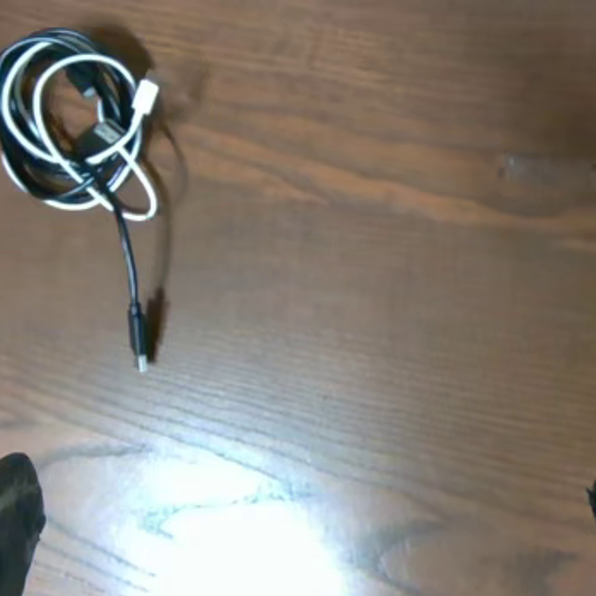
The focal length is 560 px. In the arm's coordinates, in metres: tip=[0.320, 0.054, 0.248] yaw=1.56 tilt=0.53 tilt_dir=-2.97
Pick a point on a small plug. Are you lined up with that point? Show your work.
Small plug: at (136, 319)
Where the gripper would land: (349, 401)
Error right in the picture ~ -0.133 m
Error up in the picture ~ 0.050 m
Picture right, in the arm's axes = (cos(yaw), sin(yaw)) = (cos(1.56), sin(1.56)) = (0.011, 1.000)
Picture up, in the arm's axes = (-sin(yaw), cos(yaw)) = (-1.000, 0.011)
Move = error right * picture right + error up * picture up = -0.133 * (0.011, 1.000) + 0.050 * (-1.000, 0.011) = (-0.051, -0.132) m
Target = tip + move = (0.320, 0.054) + (-0.051, -0.132) = (0.269, -0.078) m
Length of the move = sqrt((-0.051)**2 + (-0.132)**2) = 0.142 m
Lined up (within 0.02 m)? 0.142 >= 0.02, so no
